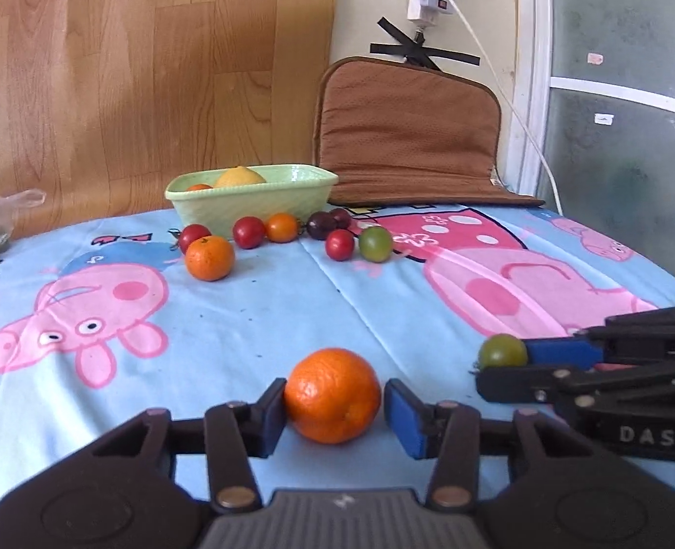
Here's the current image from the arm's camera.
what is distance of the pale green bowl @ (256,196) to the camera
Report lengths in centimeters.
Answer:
The depth of the pale green bowl @ (256,196) is 31.6 centimeters.
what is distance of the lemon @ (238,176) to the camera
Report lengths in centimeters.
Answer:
The depth of the lemon @ (238,176) is 34.4 centimeters.
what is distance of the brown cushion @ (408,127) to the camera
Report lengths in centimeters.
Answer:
The depth of the brown cushion @ (408,127) is 57.7 centimeters.
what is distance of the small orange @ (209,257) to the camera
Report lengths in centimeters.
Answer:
The depth of the small orange @ (209,257) is 24.8 centimeters.
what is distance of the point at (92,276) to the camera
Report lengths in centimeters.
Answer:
The depth of the point at (92,276) is 26.4 centimeters.
